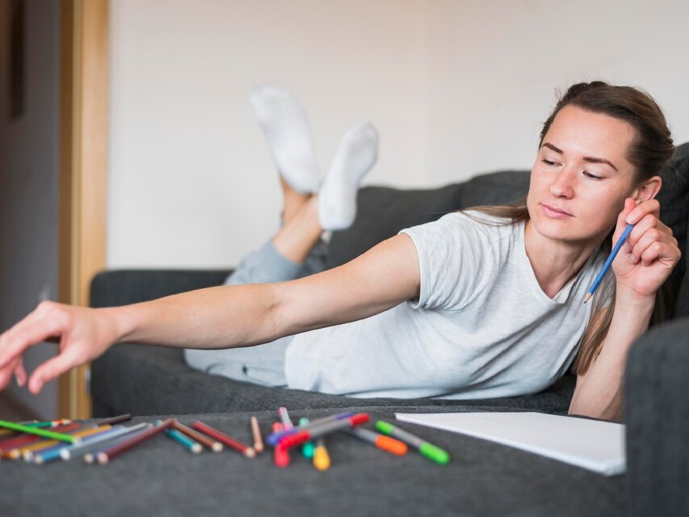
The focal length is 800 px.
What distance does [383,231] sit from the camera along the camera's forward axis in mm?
2150

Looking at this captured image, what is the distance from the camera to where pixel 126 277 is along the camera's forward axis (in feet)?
7.19

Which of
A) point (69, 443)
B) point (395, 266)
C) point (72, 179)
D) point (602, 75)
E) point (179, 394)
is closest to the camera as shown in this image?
point (69, 443)

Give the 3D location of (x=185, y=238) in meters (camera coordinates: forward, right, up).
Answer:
(2.63, -0.52, 0.07)

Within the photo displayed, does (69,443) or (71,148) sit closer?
(69,443)

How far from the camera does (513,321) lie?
1329 millimetres

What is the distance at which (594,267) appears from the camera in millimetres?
1436

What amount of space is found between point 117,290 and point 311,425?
4.75 ft

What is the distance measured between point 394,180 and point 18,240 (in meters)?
1.63

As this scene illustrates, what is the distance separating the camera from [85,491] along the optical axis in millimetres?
684

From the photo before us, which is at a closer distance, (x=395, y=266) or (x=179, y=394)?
(x=395, y=266)

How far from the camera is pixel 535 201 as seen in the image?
4.24 feet

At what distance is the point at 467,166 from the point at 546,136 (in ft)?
4.41

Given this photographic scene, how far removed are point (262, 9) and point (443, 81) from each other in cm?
68

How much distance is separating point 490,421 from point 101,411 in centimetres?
150

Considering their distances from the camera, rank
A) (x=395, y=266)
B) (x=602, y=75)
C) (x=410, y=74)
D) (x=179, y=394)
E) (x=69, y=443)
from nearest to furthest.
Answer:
(x=69, y=443), (x=395, y=266), (x=179, y=394), (x=602, y=75), (x=410, y=74)

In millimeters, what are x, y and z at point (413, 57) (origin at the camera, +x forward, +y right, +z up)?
(3006, 261, 756)

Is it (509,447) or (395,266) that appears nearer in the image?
(509,447)

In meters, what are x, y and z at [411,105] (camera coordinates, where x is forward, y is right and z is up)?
(3.00, 0.25, 0.58)

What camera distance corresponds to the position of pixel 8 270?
11.9ft

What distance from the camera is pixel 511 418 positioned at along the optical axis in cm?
103

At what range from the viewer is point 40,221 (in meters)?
2.94

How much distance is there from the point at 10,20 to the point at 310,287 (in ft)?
9.95
